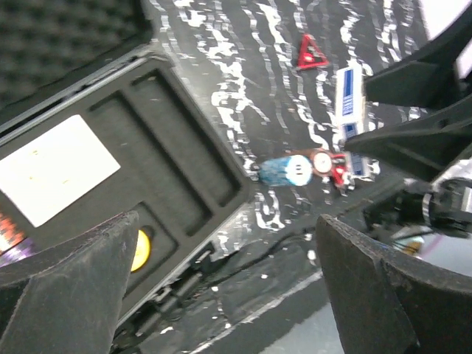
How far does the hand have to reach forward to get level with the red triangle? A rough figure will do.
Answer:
approx. 16 inches
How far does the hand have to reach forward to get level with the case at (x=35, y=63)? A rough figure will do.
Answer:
approx. 7 inches
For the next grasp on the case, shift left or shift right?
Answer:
left
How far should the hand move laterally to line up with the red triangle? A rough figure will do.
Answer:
5 inches right
